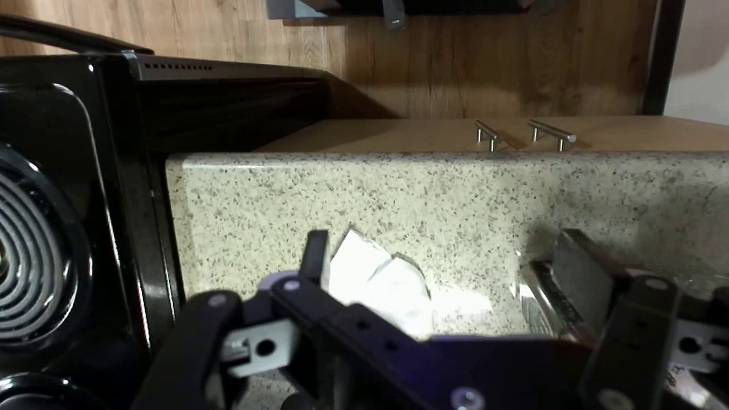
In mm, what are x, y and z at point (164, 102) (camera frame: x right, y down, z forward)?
(-205, -106, 425)

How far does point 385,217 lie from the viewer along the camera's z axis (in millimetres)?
409

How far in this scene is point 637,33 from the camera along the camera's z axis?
1.055m

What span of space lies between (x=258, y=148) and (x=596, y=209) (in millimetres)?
496

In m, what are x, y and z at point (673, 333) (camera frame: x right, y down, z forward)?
(0.066, 0.027, 0.090)

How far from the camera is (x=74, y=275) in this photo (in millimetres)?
398

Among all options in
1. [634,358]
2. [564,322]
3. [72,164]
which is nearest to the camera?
[634,358]

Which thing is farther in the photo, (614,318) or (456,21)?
(456,21)

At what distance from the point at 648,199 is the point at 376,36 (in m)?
0.903

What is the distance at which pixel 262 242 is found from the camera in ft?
1.416

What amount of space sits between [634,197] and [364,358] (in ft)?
1.261

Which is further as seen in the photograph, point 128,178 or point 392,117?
point 392,117

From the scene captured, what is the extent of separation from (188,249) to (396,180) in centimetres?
23.3

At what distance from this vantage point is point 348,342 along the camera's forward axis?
0.086m

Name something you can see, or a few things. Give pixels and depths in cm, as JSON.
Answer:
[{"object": "cloth", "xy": [379, 285], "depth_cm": 42.0}]

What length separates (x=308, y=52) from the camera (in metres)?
1.160

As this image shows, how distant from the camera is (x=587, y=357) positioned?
9.0 centimetres

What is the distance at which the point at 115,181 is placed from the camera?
367mm
